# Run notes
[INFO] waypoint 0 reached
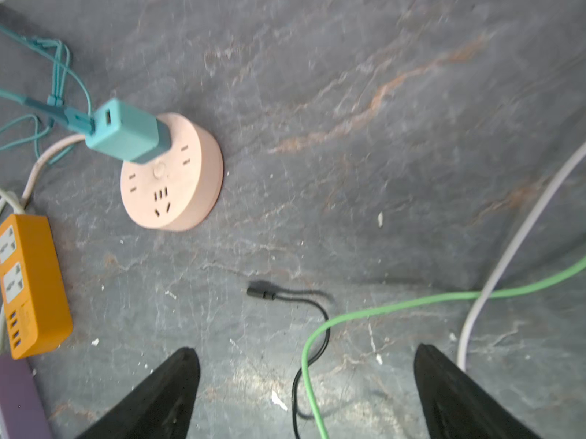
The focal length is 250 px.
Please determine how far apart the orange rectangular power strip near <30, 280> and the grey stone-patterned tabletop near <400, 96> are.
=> I get 41.8 cm.
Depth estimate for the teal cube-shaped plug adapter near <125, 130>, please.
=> It's roughly 19.3 cm from the lens.
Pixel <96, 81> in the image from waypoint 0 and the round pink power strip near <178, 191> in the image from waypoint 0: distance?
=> It's about 25.7 cm.
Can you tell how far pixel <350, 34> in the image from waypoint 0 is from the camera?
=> Somewhere near 20.1 cm.
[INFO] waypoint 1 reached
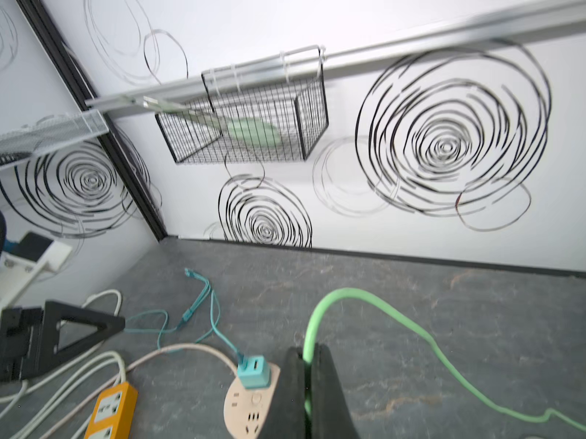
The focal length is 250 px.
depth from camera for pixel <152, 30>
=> Around 56.0 cm.
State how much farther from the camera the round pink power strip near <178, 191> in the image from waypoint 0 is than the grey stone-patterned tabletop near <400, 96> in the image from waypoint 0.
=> My estimate is 3.7 cm.
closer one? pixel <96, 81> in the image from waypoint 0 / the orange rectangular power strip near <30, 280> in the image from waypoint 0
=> I'd say the orange rectangular power strip near <30, 280> in the image from waypoint 0.
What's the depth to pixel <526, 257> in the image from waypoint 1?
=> 49.5 cm from the camera.
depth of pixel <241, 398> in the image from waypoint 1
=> 38.3 cm.
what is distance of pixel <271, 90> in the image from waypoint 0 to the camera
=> 22.6 cm or so.
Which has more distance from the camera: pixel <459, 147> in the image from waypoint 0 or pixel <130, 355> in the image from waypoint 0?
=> I think pixel <130, 355> in the image from waypoint 0.
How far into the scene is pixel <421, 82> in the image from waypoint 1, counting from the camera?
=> It's about 41.6 cm away.
